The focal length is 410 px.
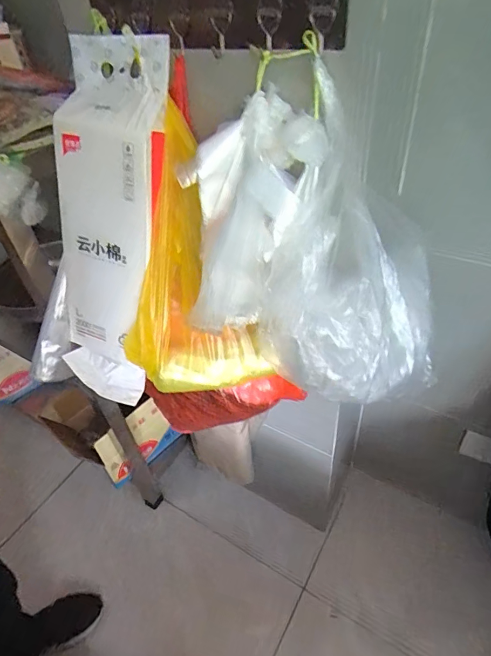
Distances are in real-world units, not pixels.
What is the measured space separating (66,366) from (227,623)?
34.02 inches

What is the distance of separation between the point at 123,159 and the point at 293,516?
110.3 centimetres

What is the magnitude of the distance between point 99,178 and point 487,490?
1.077 m

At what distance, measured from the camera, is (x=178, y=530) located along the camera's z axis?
1.260 metres

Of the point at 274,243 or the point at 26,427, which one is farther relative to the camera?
the point at 26,427

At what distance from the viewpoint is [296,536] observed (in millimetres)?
1214

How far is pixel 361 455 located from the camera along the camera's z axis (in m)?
1.228

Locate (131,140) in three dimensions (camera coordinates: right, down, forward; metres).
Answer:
(-0.143, -0.234, 0.519)

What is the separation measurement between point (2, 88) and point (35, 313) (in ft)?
1.556

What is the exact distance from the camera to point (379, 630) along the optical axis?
1.047 metres

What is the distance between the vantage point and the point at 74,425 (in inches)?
51.70

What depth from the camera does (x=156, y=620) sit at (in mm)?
1100

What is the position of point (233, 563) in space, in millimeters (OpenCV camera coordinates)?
(-35, 680, 1194)

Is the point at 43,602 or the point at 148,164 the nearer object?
the point at 148,164

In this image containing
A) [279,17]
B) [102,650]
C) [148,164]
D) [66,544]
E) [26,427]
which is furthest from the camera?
[26,427]

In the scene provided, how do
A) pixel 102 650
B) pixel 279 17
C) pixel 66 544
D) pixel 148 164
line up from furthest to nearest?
pixel 66 544
pixel 102 650
pixel 148 164
pixel 279 17

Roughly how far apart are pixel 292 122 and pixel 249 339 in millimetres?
287

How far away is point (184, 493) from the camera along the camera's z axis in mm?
1315

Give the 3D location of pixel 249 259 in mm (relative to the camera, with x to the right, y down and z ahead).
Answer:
(4, -79, 481)

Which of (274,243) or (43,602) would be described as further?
(43,602)

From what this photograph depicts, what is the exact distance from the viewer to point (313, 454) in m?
0.946

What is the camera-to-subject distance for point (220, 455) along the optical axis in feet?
3.443

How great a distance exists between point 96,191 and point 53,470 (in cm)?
115.0
